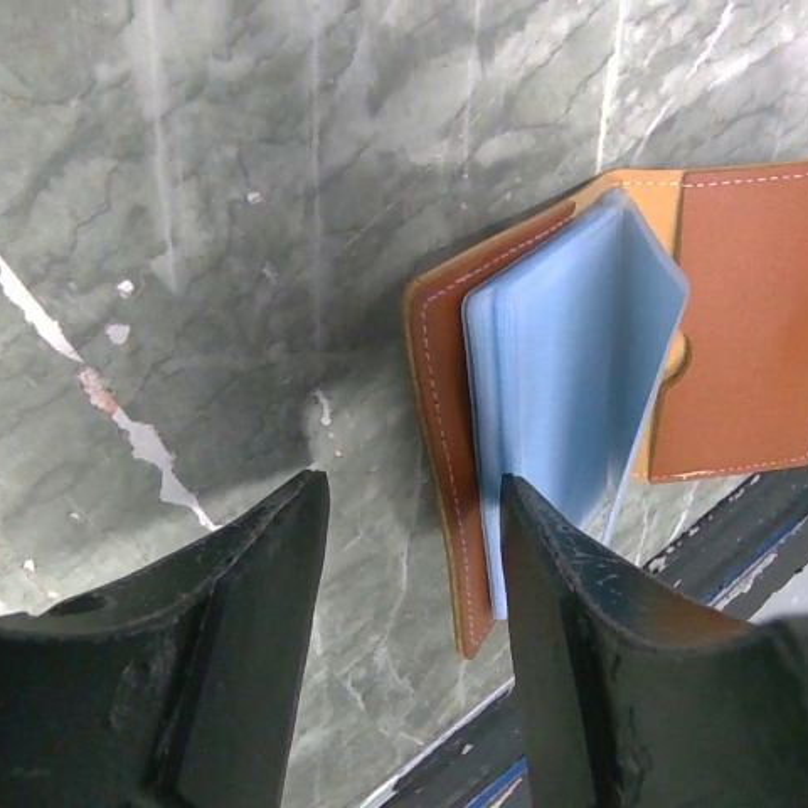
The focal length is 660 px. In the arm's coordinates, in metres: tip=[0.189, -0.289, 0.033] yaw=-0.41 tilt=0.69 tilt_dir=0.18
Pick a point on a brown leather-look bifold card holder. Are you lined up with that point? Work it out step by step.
Brown leather-look bifold card holder: pixel (775, 243)
Going straight down, the gripper lands at: (439, 486)
Offset right in the image: about 0.100 m
Offset up in the image: about 0.043 m
Image right, in the arm's axes = (cos(yaw), sin(yaw)) = (cos(-0.41), sin(-0.41)) = (0.917, -0.399)
Image up, in the arm's axes = (-sin(yaw), cos(yaw)) = (0.399, 0.917)
Move = offset right * image right + offset up * image up = 0.100 * (0.917, -0.399) + 0.043 * (0.399, 0.917) = (0.109, 0.000) m
New position = tip + move = (0.189, -0.289) + (0.109, 0.000) = (0.298, -0.289) m
Length of the move = sqrt(0.109^2 + 0.000^2) = 0.109 m
Lined up (within 0.02 m)? 0.109 >= 0.02, so no
